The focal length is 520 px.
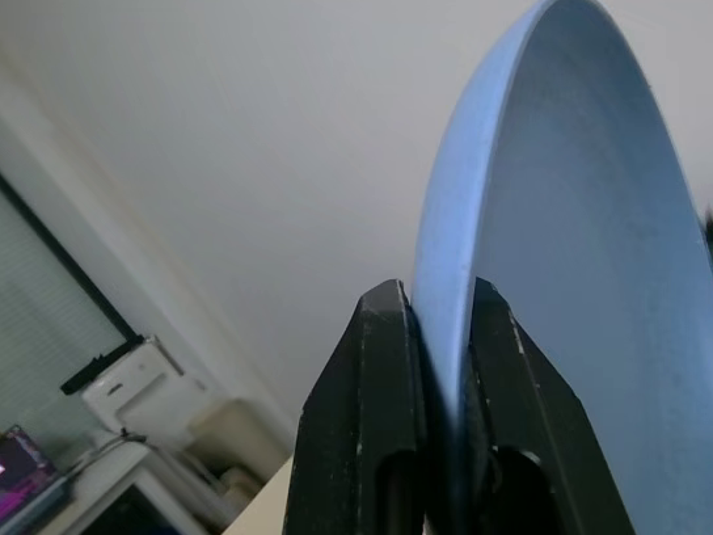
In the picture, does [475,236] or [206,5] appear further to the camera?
[206,5]

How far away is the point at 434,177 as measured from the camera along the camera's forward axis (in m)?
0.087

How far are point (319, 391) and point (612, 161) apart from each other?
157 mm

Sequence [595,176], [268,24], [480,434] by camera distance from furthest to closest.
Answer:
[268,24], [595,176], [480,434]

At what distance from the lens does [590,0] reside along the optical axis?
13.1 cm

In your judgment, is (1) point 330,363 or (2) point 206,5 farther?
(2) point 206,5

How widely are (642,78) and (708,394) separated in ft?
0.400

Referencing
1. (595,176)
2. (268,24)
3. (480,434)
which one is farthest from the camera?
(268,24)

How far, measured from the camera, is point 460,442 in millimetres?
64

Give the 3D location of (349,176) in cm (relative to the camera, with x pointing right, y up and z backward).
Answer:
(-1.2, 15.3, -86.9)

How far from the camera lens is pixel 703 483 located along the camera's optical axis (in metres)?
0.178

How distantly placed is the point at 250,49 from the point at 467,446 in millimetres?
881

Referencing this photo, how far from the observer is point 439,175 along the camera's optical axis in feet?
0.280

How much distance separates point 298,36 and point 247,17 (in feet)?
0.317

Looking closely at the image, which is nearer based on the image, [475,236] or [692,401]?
[475,236]

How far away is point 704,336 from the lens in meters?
0.203

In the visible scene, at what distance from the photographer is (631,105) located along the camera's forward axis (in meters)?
0.175

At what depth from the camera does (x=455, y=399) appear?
66mm

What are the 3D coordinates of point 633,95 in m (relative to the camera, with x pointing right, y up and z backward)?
(0.094, 0.059, -0.173)

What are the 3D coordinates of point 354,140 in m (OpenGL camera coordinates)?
(-0.003, 0.202, -0.826)

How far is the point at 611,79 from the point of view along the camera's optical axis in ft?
0.536

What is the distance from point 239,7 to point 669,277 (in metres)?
0.798
